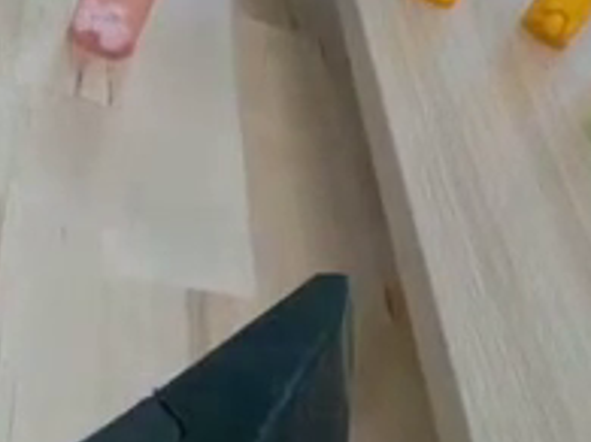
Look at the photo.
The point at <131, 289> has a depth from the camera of 0.272 m.
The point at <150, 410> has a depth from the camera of 0.075 m.
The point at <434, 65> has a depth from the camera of 0.331 m.
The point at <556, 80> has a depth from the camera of 0.364 m.
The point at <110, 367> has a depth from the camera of 0.251 m.
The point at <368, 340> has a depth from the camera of 0.292 m.
